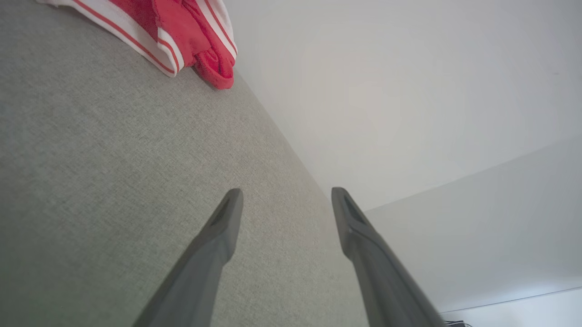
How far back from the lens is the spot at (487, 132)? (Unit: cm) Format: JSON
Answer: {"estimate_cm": 61.6}
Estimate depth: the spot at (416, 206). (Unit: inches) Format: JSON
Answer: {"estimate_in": 31.7}
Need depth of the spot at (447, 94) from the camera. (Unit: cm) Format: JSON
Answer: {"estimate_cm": 57.5}
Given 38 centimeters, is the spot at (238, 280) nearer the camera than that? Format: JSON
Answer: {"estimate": true}
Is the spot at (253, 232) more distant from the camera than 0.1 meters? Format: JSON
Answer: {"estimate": true}
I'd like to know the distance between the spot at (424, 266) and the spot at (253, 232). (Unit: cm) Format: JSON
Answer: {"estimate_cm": 109.3}
